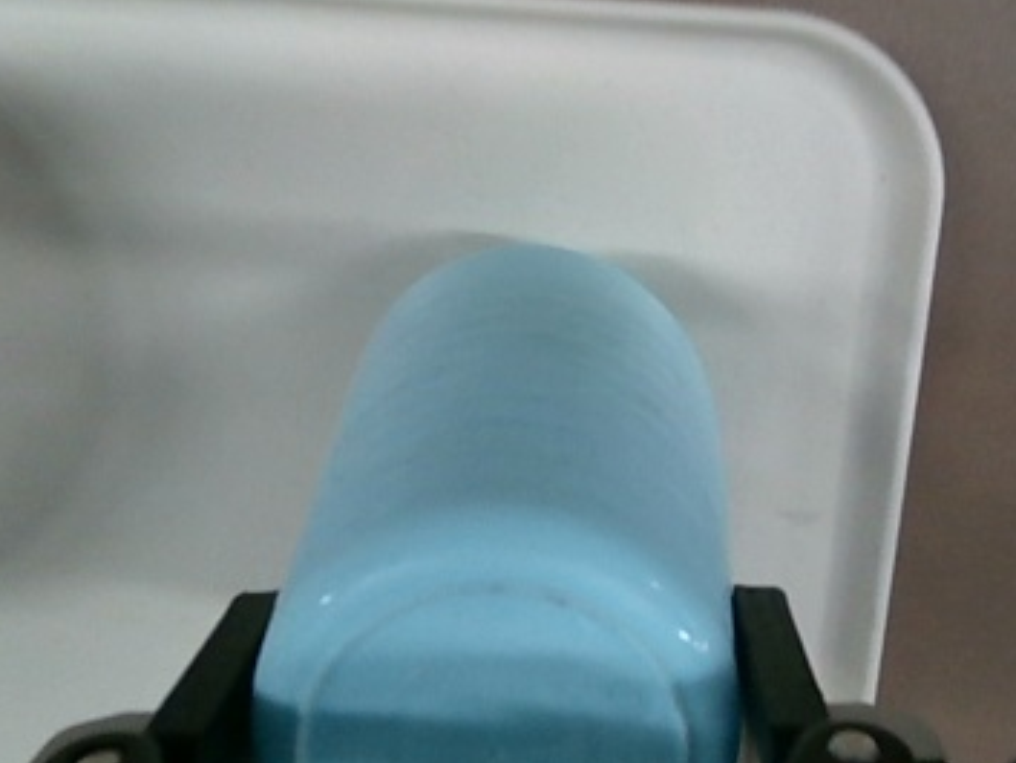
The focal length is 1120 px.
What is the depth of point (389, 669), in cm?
11.9
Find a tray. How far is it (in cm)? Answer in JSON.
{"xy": [174, 177], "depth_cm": 21.9}
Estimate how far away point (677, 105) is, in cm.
21.6
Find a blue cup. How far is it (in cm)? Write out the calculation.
Pixel: (499, 692)
Edges: (292, 571), (726, 571)
Apparent size = 726 − 292 = 434 px
Actual size ≈ 5.1 cm
Depth = focal length × actual size / apparent size = 1120 × 5.1 / 434 = 13.2 cm
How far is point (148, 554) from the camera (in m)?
0.233
